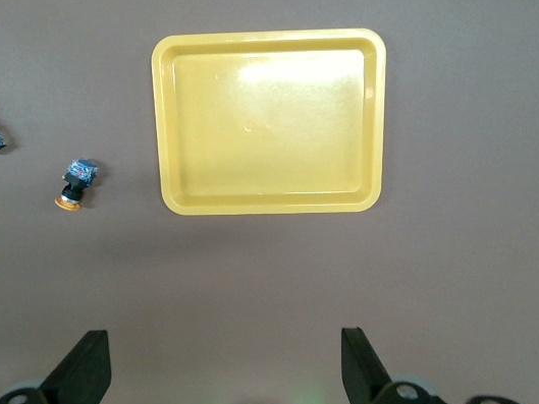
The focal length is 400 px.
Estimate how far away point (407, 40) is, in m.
0.565
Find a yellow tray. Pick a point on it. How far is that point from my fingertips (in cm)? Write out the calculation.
Where the fingertips would meet: pixel (226, 336), depth ≈ 16.4 cm
Yellow tray: pixel (271, 115), depth ≈ 59.8 cm
Ahead = object depth - fingertip depth = 59.8 - 16.4 = 43.4 cm
Right of the fingertips ≈ 4.0 cm
Down from the fingertips ≈ -17.7 cm
Straight-line distance = √(ahead² + right² + down²) = √(43.4² + 4.0² + (-17.7)²) = 47.0 cm
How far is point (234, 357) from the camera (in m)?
0.691
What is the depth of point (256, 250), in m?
0.646
